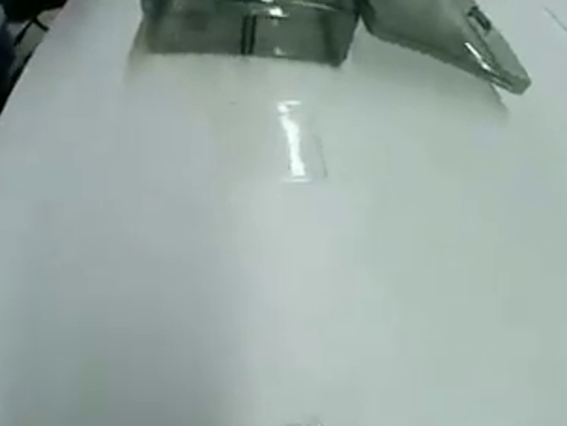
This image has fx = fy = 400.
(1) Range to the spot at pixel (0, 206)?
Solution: Approximately 145 mm.
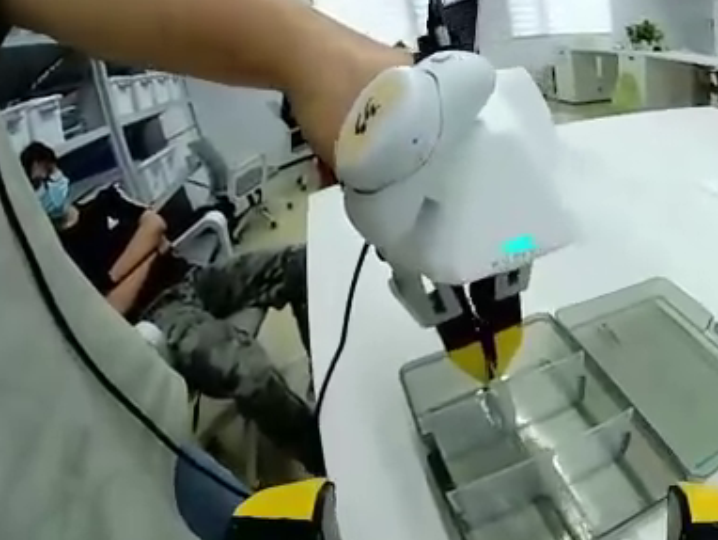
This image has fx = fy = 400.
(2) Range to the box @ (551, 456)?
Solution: Approximately 171 mm.
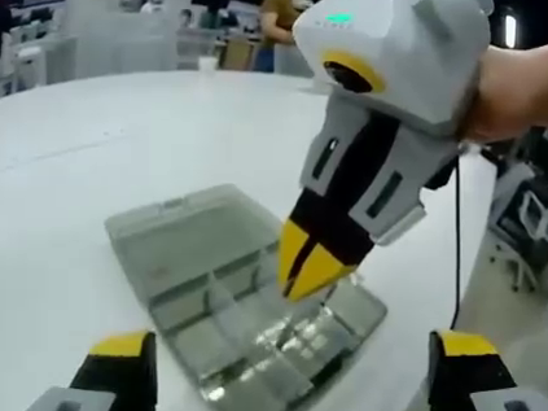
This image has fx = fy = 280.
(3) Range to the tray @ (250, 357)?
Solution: Approximately 202 mm.
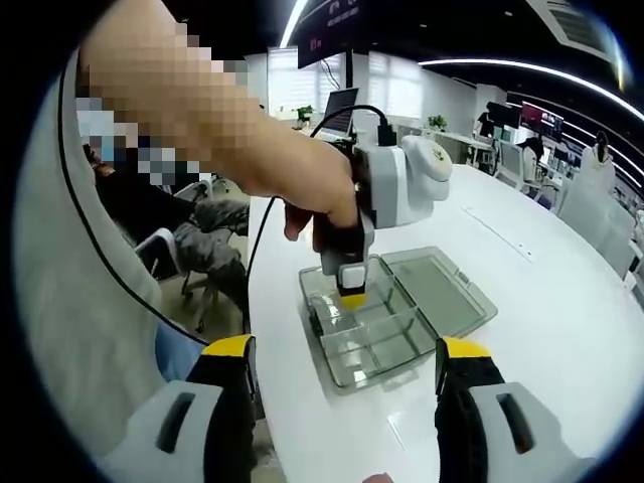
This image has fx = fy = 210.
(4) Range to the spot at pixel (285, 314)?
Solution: Approximately 271 mm.
